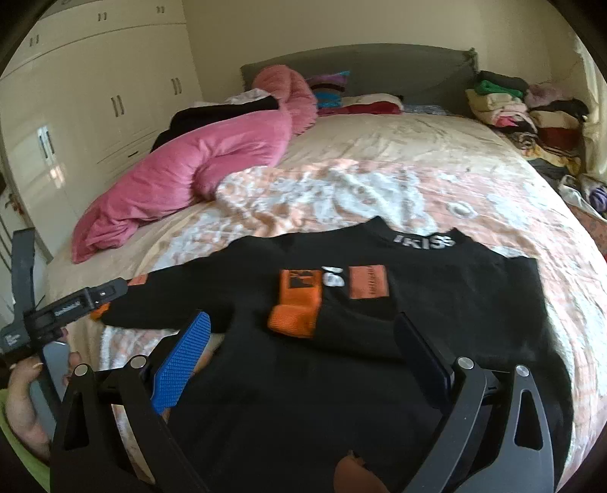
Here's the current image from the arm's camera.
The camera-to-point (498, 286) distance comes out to 8.3 in.
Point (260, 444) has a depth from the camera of 5.4 in.
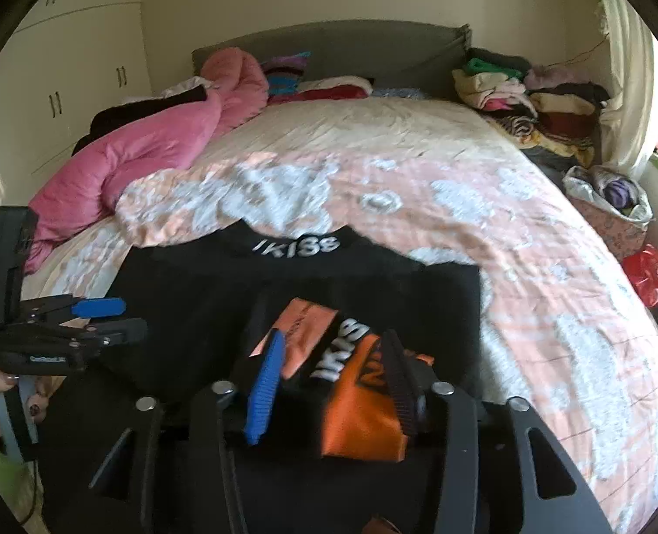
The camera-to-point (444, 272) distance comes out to 8.9 in.
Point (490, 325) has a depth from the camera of 7.8 in.
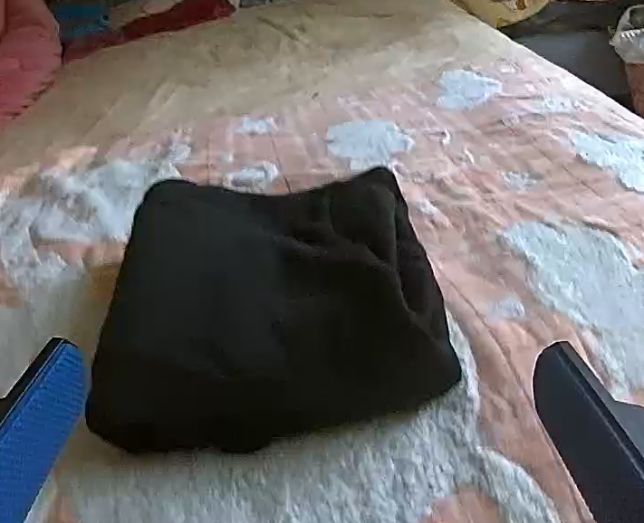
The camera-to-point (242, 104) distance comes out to 32.4 in.
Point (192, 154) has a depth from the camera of 26.1 in.
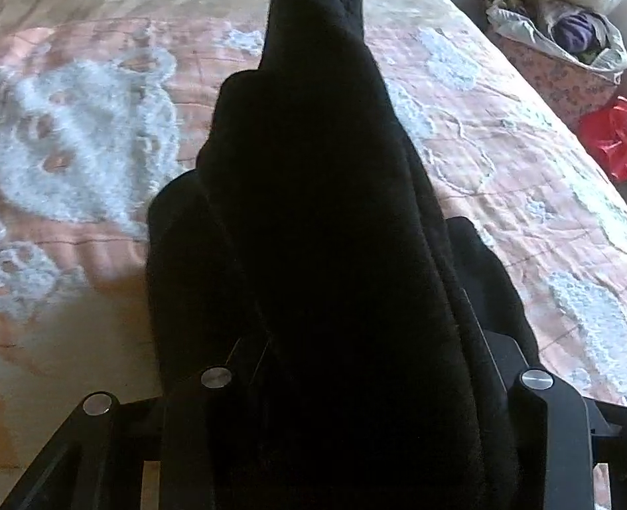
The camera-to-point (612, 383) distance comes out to 10.2 in.
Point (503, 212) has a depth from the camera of 13.7 in.
